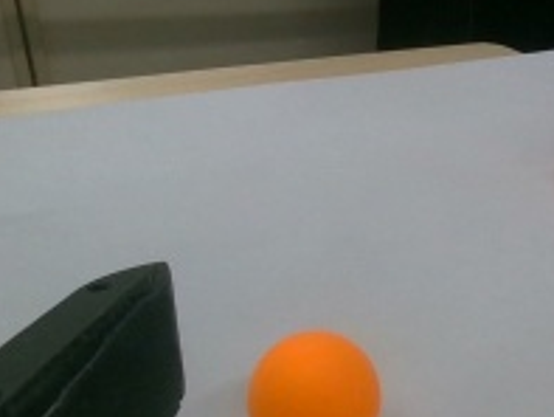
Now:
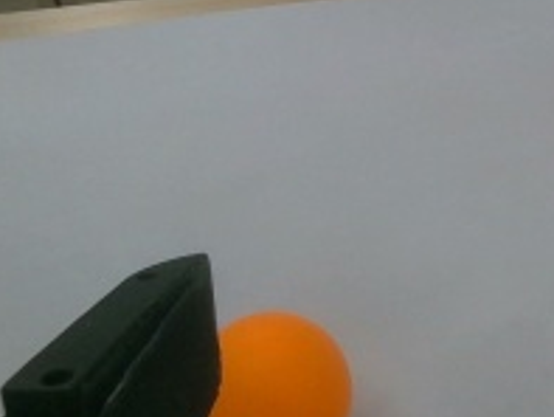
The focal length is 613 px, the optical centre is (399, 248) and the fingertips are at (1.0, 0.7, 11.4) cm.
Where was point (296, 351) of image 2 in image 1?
[339, 360]
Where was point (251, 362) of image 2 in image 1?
[303, 368]
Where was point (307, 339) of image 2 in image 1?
[347, 352]
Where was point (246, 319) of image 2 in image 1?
[296, 336]
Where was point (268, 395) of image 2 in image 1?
[318, 395]
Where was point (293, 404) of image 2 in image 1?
[339, 400]
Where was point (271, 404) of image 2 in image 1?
[321, 400]
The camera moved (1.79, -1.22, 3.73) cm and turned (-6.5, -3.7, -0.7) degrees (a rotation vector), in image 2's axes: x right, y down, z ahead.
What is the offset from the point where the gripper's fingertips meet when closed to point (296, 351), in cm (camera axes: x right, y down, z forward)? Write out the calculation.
Match in image 1: (339, 360)
Lens distortion: small
Without the rotation = (339, 360) rotated by (6.5, 3.7, 0.7) degrees = (378, 288)
Parallax in x = 378 - 296 = 82 px
Pixels from centre = 378 - 399 = -21 px
Depth = (focal length * move right - pixels from centre * move ahead) / parallax = (613 * 1.79 - (-21) * 3.73) / 82 = (1097.27 - (-78.33)) / 82 = 1175.6 / 82 = 14.3 cm
Right of the camera = (x - centre x) * depth / focal length = (296 - 399) * 14.3 / 613 = -2.4 cm
Down from the camera = (y - centre y) * depth / focal length = (351 - 248) * 14.3 / 613 = 2.4 cm
From the fingertips = (right, down, depth) - fingertips = (-2.4, 2.4, 14.3) - (1.0, 0.7, 11.4) = (-3.4, 1.7, 2.9) cm
Is that point where the fingertips would close? no
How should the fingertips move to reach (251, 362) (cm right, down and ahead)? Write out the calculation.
Match in image 1: (303, 368)
Lens distortion: small
Without the rotation = (303, 368) rotated by (6.5, 3.7, 0.7) degrees = (343, 295)
Parallax in x = 343 - 251 = 92 px
Pixels from centre = 343 - 399 = -56 px
Depth = (focal length * move right - pixels from centre * move ahead) / parallax = (613 * 1.79 - (-56) * 3.73) / 92 = (1097.27 - (-208.88)) / 92 = 1306.15 / 92 = 14.2 cm
Right of the camera = (x - centre x) * depth / focal length = (251 - 399) * 14.2 / 613 = -3.4 cm
Down from the camera = (y - centre y) * depth / focal length = (362 - 248) * 14.2 / 613 = 2.6 cm
From the fingertips = (right, down, depth) - fingertips = (-3.4, 2.6, 14.2) - (1.0, 0.7, 11.4) = (-4.4, 1.9, 2.8) cm
Is that point where the fingertips would close? no
